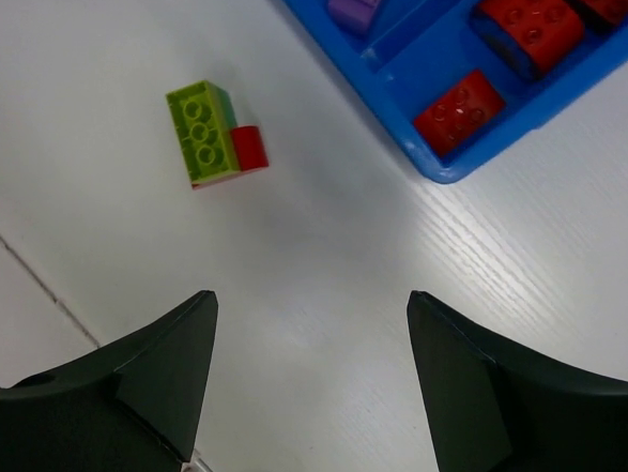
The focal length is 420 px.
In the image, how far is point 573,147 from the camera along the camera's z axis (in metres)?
0.283

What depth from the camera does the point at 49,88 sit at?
0.346m

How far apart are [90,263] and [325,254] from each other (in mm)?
202

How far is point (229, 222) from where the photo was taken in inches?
13.05

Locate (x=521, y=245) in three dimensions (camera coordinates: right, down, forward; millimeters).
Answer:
(147, 7, 296)

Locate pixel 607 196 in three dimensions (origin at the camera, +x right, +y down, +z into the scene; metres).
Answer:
(0.200, -0.027, 0.283)

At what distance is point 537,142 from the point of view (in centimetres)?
28.6

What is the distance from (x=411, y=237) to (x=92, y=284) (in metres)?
0.268

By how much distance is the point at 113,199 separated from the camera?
1.137 ft

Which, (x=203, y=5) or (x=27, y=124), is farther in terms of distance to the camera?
(x=27, y=124)

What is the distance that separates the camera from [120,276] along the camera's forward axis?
0.354m

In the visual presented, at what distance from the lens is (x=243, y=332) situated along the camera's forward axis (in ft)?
1.115

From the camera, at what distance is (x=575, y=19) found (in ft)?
0.785

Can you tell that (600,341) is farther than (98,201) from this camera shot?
No

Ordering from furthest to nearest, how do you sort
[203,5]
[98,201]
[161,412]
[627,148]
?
[98,201] > [203,5] > [627,148] > [161,412]

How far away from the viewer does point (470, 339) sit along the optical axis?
97 mm

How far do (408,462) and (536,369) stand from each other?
0.296 m

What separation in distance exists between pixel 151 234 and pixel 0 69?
18.9 cm

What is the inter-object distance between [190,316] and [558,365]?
9.1 centimetres

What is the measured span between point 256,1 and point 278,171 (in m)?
0.125

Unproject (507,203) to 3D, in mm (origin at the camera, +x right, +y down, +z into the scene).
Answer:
(136, -23, 294)

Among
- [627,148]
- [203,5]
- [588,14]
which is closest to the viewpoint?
[588,14]
